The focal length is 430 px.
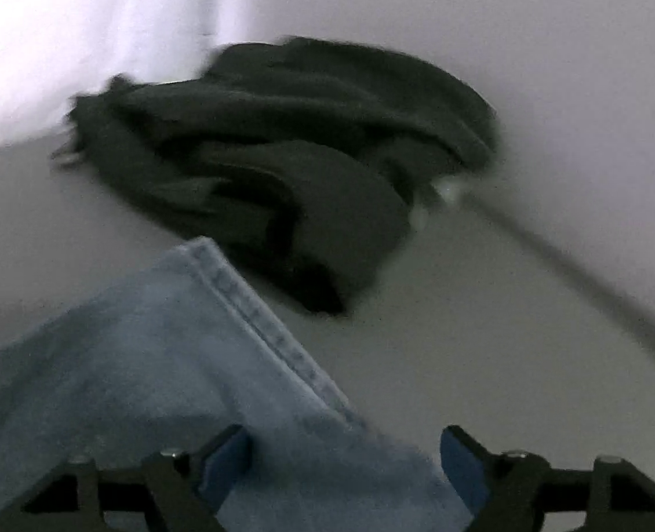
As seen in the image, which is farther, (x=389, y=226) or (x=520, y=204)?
(x=520, y=204)

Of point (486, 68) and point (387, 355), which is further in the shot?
point (486, 68)

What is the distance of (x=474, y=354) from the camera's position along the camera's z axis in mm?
237

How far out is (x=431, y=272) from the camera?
0.984ft

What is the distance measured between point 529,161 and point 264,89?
0.245 m

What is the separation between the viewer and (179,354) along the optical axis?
0.189 meters

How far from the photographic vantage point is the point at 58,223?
0.272 m

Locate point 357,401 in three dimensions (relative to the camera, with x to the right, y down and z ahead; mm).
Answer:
(14, 64, 195)

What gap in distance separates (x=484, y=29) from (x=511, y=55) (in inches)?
1.47

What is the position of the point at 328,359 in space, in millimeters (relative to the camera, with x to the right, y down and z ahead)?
(0, 48, 216)

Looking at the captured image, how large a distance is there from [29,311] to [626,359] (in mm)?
401

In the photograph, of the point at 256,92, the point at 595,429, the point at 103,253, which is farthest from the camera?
the point at 256,92

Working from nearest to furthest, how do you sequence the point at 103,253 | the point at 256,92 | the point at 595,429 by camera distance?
the point at 595,429, the point at 103,253, the point at 256,92

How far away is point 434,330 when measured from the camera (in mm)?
250

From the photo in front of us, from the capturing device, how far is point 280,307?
0.240 m

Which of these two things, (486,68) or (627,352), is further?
(486,68)

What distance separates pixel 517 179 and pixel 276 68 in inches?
9.65

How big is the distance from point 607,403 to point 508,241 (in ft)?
0.607

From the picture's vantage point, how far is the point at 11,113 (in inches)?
17.36

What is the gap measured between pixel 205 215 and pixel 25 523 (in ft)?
0.748

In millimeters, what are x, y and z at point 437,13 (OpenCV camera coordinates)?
(107, -262, 371)

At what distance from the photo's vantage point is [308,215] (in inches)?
9.37

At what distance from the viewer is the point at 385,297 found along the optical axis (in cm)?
26.7
